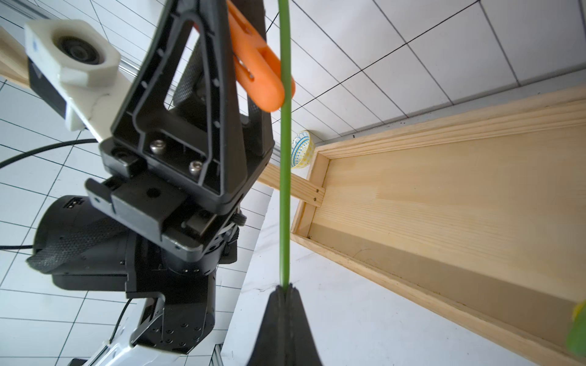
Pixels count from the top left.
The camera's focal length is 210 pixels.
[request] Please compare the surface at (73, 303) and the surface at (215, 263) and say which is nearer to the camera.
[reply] the surface at (215, 263)
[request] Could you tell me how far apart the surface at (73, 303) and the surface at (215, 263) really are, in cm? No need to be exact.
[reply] 79 cm
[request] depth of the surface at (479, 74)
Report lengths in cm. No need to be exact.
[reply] 29 cm
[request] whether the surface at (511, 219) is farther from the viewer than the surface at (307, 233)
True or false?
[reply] false
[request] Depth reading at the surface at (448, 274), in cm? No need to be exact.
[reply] 26 cm
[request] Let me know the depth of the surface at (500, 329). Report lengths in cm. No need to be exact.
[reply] 18 cm
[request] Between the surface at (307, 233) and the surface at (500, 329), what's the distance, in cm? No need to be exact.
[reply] 37 cm
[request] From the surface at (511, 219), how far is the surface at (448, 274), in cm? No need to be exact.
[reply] 9 cm
